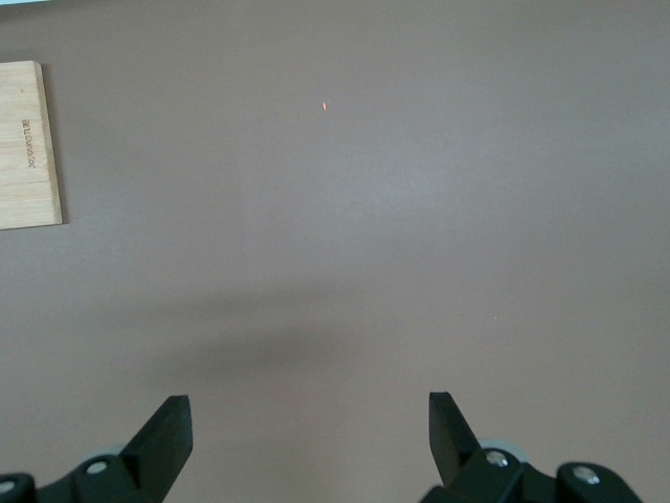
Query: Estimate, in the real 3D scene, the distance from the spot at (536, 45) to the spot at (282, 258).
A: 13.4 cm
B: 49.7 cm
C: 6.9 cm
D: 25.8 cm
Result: B
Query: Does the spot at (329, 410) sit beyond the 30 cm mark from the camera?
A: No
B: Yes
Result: B
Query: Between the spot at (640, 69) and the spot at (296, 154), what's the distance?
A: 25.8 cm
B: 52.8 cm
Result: B
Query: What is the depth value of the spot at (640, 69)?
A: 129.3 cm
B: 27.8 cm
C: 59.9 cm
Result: C
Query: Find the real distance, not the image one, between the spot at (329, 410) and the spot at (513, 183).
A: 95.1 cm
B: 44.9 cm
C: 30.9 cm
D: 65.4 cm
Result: B
